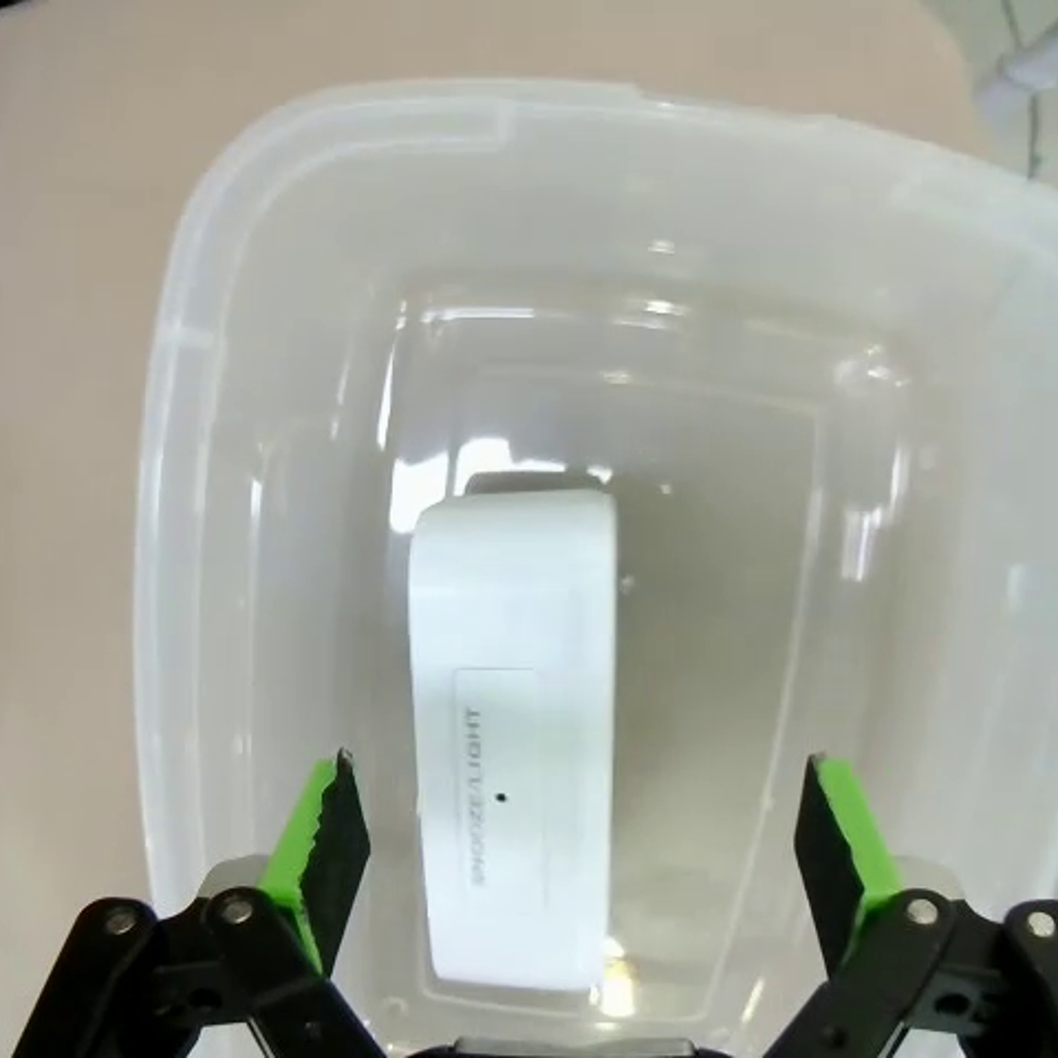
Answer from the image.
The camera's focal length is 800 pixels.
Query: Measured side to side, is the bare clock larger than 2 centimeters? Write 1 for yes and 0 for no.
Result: 1
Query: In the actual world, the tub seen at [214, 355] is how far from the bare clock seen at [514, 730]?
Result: Around 10.6 centimeters
